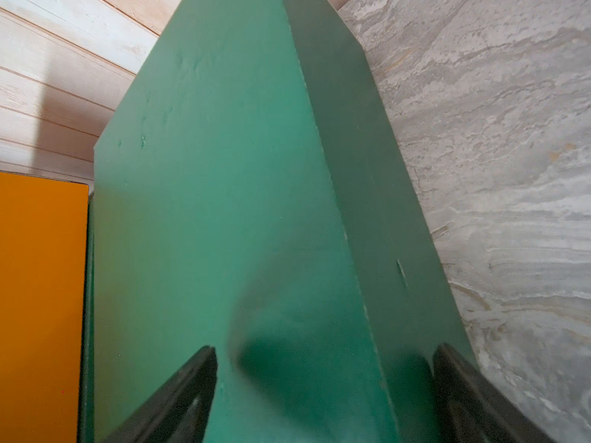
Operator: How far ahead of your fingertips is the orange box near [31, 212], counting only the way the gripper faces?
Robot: Approx. 15.2 centimeters
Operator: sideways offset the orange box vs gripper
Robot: 28.2 centimeters left
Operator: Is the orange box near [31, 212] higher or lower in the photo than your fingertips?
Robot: Higher
